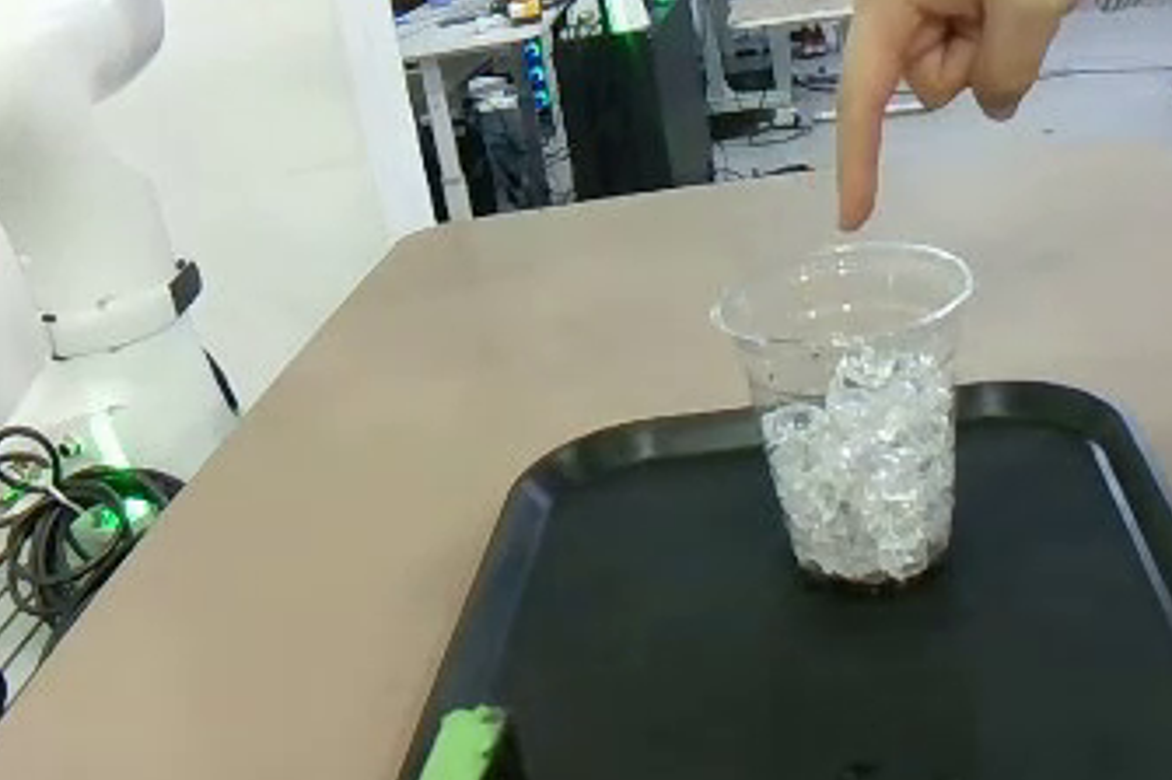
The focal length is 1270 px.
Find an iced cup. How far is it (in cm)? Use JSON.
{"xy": [872, 484], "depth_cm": 41.3}
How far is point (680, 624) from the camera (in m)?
0.431
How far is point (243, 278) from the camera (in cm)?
190.9
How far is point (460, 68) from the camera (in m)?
3.370
